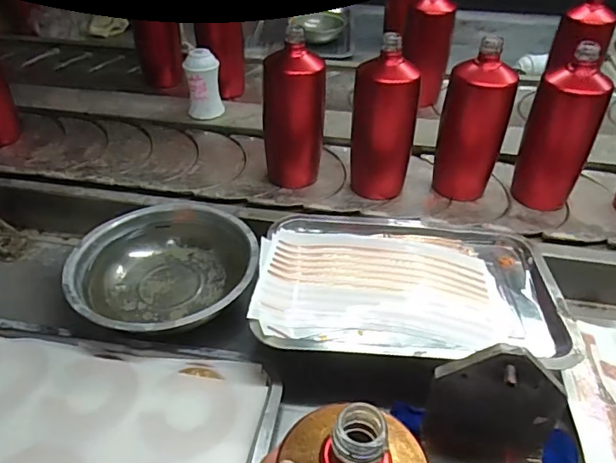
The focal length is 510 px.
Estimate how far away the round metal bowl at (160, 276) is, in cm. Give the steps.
Endpoints: (61, 280), (258, 257)
True span ≈ 22.2 cm
Apparent span = √((258 - 61)² + (280 - 257)²) = 198 px
Distance from the camera = focal length · true span / apparent span = 510 · 22.2 / 198 = 57.2 cm
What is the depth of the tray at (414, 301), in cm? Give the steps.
Endpoints: (251, 299), (576, 324)
True span ≈ 34.2 cm
Apparent span = √((576 - 251)² + (324 - 299)²) = 326 px
Distance from the camera = focal length · true span / apparent span = 510 · 34.2 / 326 = 53.5 cm
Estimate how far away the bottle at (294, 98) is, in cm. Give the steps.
Endpoints: (294, 26), (294, 189)
True span ≈ 21.7 cm
Apparent span = 189 - 26 = 163 px
Distance from the camera = focal length · true span / apparent span = 510 · 21.7 / 163 = 67.9 cm
